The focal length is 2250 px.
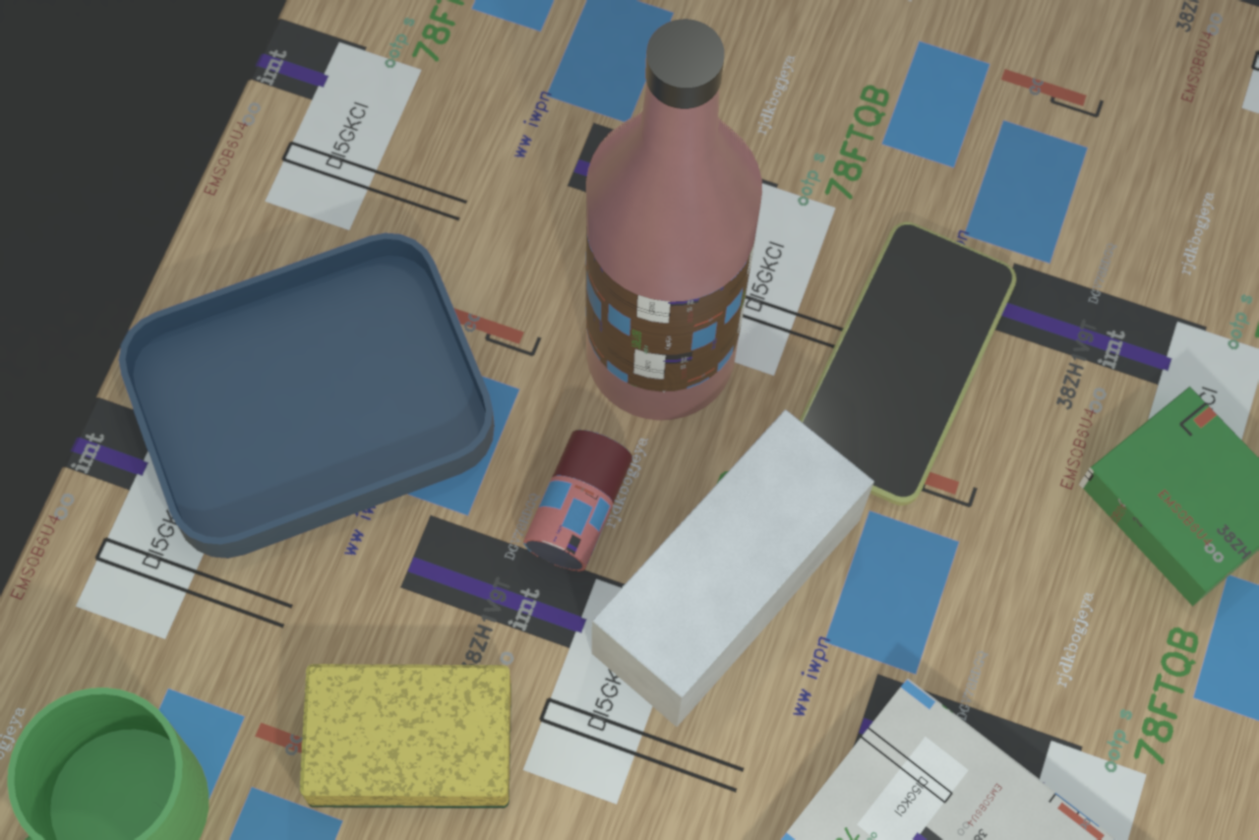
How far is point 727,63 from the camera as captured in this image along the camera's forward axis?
1.20m

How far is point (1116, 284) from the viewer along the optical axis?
116.0 centimetres

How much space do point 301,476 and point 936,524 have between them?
0.32m

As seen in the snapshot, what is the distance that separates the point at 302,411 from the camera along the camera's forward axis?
1.12 metres

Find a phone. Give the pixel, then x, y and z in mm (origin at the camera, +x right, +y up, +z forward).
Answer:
(908, 357), at (141, 32, 1135)

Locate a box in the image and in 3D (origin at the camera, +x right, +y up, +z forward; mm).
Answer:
(1183, 494), at (269, -36, 1092)

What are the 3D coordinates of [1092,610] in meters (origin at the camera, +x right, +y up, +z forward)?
(0.226, -0.093, 1.099)

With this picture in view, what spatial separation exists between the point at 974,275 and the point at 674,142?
30.2cm

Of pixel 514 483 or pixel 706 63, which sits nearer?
pixel 706 63

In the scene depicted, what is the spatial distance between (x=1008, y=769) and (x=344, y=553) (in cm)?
33.5

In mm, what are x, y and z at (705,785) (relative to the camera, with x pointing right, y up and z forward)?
(36, -173, 1066)

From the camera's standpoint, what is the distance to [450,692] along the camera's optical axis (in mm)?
1046

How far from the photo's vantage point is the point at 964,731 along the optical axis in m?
1.05

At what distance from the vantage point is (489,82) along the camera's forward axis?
1.20 metres

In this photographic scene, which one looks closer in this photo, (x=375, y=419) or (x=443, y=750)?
(x=443, y=750)

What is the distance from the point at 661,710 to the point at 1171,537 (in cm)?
26.0

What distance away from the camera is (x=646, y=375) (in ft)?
3.52

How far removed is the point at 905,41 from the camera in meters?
1.21

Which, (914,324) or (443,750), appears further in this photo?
(914,324)
